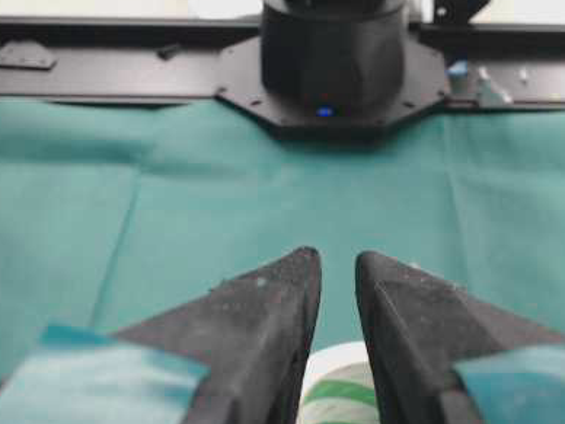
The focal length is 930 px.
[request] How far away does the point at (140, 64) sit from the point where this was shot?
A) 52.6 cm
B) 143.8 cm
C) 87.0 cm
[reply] C) 87.0 cm
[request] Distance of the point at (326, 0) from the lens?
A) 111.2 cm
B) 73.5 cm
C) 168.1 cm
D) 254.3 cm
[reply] B) 73.5 cm
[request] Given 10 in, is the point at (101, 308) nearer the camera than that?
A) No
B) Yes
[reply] A) No
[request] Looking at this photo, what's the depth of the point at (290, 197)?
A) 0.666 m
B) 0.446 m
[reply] A) 0.666 m
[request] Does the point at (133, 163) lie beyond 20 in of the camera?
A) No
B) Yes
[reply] B) Yes
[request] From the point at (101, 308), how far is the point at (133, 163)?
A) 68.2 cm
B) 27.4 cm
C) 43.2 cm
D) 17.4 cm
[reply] D) 17.4 cm
